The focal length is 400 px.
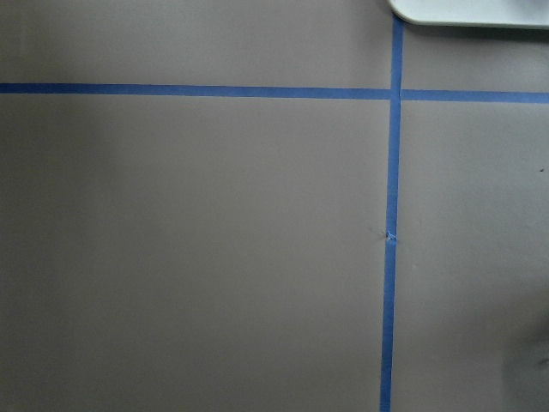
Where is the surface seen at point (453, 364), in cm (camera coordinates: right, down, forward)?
(16.7, 14.6, 37.4)

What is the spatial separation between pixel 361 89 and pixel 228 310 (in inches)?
9.61

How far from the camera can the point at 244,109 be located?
380mm

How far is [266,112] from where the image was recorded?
0.38 m

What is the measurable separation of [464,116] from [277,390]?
313 mm

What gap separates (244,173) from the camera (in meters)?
0.38

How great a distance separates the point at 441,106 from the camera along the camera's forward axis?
1.218ft

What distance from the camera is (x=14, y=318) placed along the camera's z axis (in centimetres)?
39.3

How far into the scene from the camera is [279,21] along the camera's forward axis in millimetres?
377

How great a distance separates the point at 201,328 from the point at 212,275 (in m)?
0.05

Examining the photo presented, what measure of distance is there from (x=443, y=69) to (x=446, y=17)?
0.152 ft

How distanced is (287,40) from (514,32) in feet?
0.69

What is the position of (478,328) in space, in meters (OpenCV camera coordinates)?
(0.190, 0.112, 0.372)

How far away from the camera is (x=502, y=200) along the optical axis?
1.213ft

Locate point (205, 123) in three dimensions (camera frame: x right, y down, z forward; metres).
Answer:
(-0.066, -0.081, 0.382)

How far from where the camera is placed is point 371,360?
37.8cm

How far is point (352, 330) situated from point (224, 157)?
0.671 ft

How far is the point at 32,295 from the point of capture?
0.39 meters
